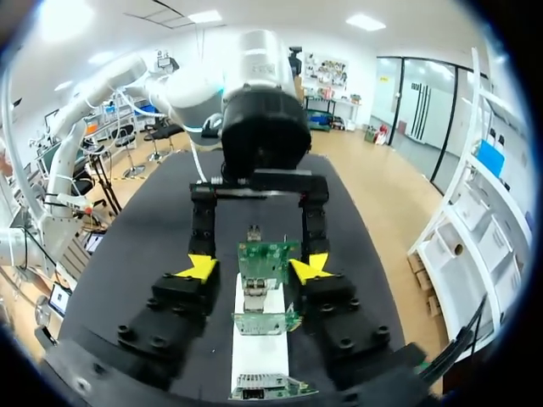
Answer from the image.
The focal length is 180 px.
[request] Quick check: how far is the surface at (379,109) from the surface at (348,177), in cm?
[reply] 294.6 centimeters
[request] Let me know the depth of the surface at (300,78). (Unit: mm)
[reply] 2868 millimeters
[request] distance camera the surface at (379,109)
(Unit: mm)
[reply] 3295 millimeters
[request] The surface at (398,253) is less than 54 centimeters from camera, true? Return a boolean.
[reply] false
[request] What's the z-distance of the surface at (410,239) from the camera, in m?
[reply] 1.222 meters
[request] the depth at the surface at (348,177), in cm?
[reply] 202.7 centimeters
